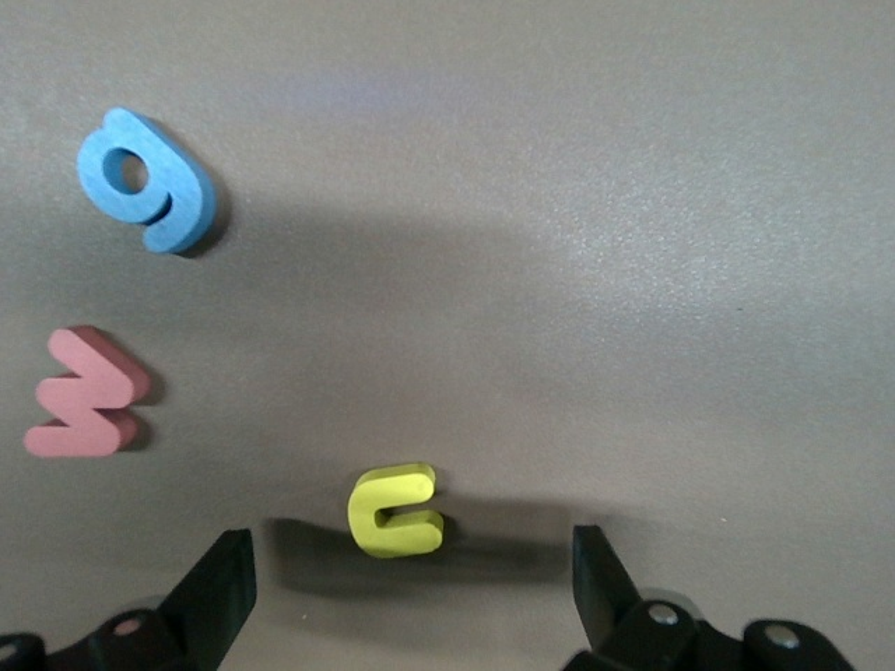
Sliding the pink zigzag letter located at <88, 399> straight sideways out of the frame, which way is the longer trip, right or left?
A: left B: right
B
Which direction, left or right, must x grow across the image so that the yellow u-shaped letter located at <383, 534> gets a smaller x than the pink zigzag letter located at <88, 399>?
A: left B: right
A
